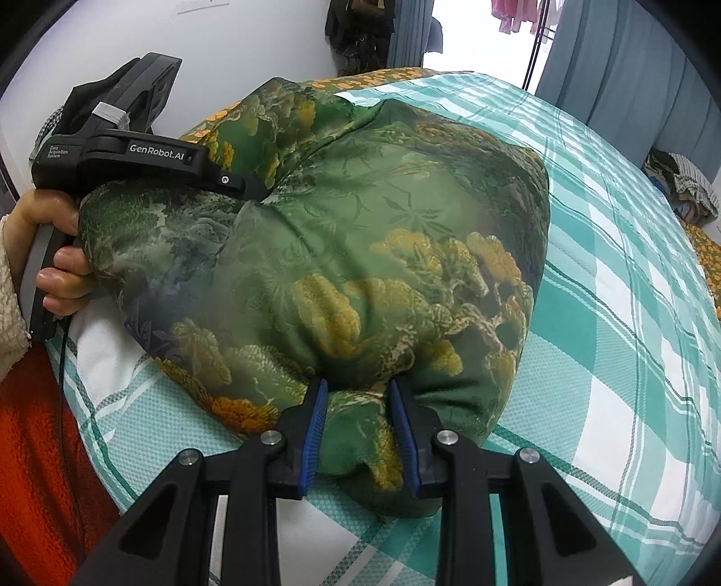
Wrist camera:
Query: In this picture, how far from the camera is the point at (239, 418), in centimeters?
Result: 11.2 cm.
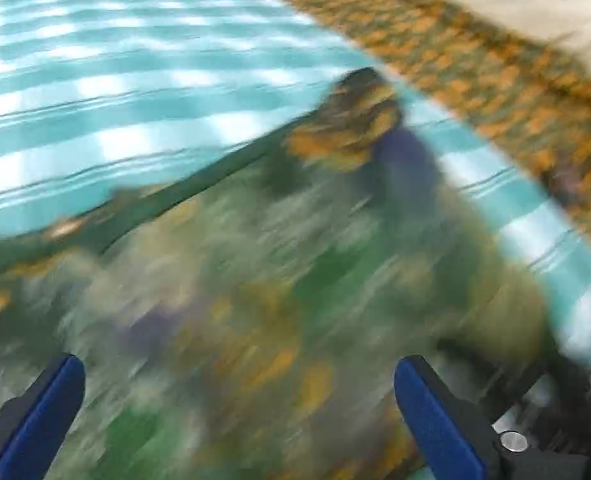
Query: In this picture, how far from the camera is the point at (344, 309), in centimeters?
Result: 24.8 cm.
